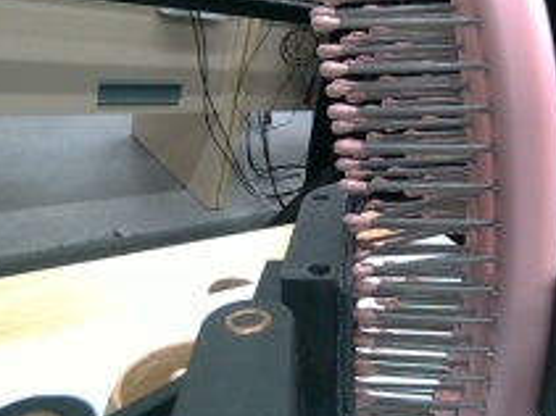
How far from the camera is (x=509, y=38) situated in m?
0.069

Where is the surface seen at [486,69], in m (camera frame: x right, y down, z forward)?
(0.028, -0.019, 0.073)

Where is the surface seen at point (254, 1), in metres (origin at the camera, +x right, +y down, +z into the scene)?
(-0.043, -0.415, 1.159)

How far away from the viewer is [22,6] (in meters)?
1.269

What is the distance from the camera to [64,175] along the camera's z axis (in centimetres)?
181.9

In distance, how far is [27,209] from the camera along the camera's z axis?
162.9 cm

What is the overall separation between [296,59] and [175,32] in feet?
1.283

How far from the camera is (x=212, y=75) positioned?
5.199 ft

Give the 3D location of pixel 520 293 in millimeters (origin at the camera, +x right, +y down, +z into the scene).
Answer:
(33, 12, 75)

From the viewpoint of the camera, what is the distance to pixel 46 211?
5.336 ft

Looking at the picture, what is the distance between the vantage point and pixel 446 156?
0.266 ft

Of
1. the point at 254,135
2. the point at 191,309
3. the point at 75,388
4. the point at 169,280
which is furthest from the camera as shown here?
the point at 254,135

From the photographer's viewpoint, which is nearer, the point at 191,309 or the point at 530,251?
the point at 530,251

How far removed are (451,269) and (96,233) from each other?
5.184 ft

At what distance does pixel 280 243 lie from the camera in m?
0.580

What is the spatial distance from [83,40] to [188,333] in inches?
44.10

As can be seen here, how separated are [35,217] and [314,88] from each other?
85.8 centimetres

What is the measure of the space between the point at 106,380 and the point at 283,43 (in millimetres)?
1413

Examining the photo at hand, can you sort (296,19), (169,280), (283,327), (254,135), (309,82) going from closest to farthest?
(283,327) < (169,280) < (296,19) < (309,82) < (254,135)

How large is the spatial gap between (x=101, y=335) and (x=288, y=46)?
1.393 meters

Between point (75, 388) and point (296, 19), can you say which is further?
point (296, 19)

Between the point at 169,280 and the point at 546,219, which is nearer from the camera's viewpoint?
the point at 546,219

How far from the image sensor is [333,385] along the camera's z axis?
0.083 m
